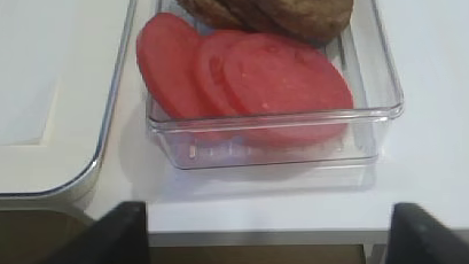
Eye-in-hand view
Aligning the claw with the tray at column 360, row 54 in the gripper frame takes 2 inches right and 1 inch down.
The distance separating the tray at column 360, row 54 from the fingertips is 11 inches.
